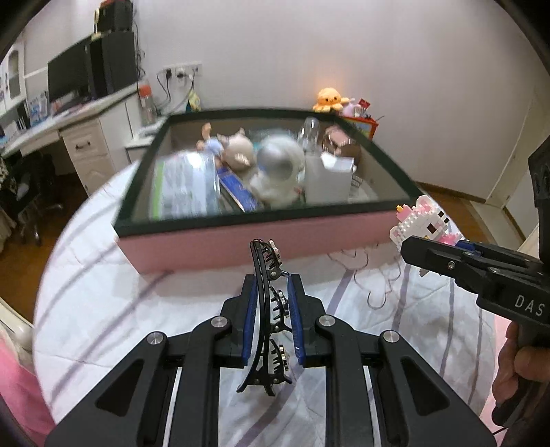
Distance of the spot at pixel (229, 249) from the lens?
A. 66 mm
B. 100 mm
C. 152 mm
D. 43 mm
C
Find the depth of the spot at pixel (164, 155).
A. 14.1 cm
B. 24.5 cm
B
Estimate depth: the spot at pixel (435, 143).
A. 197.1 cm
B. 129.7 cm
B
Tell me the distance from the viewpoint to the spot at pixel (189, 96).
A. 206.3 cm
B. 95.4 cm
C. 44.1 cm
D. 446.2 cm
B
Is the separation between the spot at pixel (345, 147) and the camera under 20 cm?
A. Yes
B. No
B
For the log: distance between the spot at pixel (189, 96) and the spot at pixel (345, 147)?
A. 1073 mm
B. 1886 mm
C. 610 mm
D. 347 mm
A
